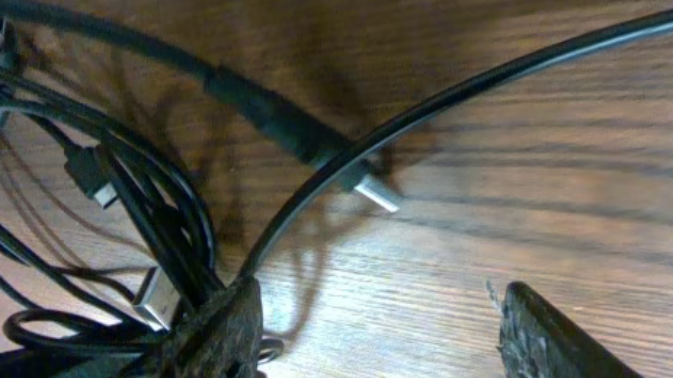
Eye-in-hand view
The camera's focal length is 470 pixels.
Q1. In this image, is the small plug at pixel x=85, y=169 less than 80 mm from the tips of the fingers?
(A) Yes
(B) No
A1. B

